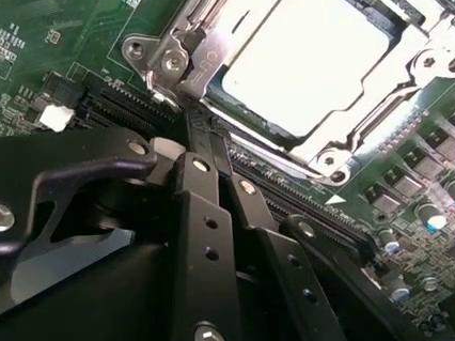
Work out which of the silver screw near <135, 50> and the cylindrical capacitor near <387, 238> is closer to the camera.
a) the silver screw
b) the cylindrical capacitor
a) the silver screw
